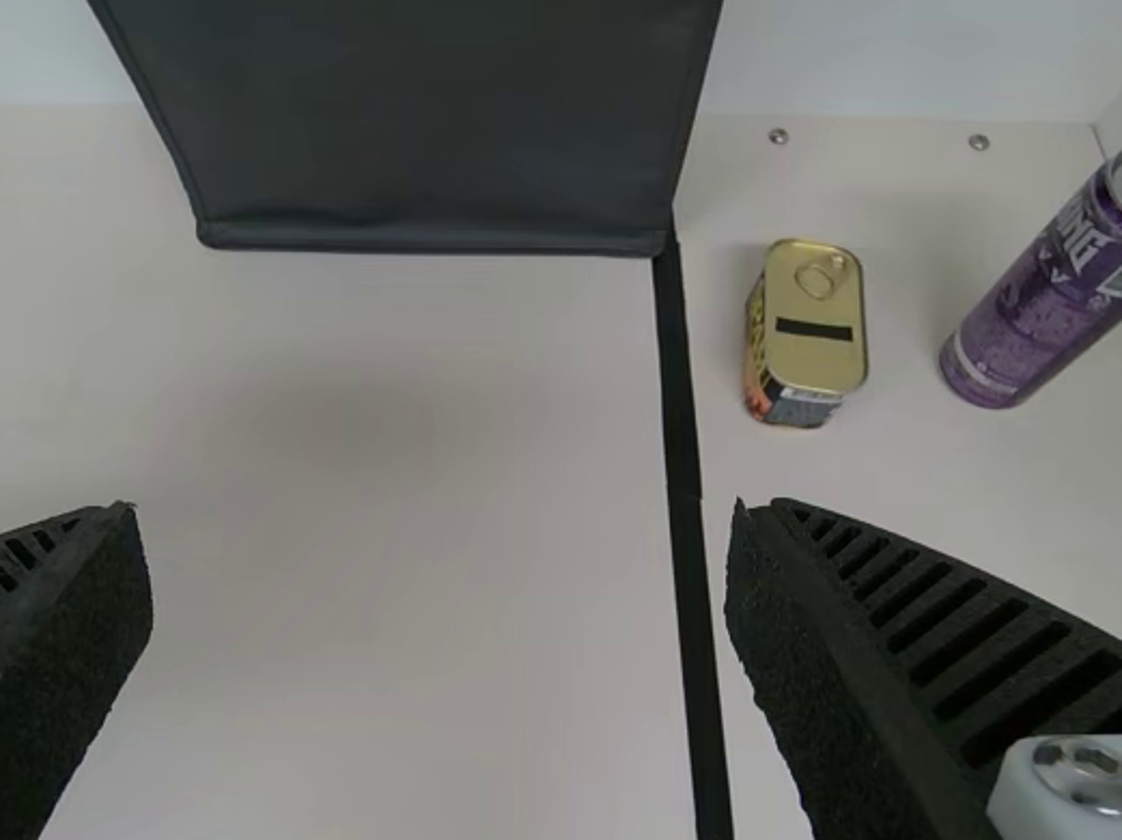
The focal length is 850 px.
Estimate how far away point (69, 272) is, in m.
0.528
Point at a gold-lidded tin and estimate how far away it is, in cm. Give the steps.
Pixel: (806, 309)
Edge pixels: (806, 242), (806, 427)
Size in the image = 427 - 242 = 185 px
Real size ≈ 10.7 cm
Distance from the camera = focal length × real size / size in the image = 850 × 10.7 / 185 = 49.2 cm
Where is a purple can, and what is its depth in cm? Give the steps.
Pixel: (1112, 246)
Edge pixels: (1037, 239), (1118, 320)
Size in the image = √((1118 - 1037)² + (320 - 239)²) = 115 px
Real size ≈ 5.4 cm
Distance from the camera = focal length × real size / size in the image = 850 × 5.4 / 115 = 39.9 cm
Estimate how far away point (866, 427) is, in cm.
49.1
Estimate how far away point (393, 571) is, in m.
0.449
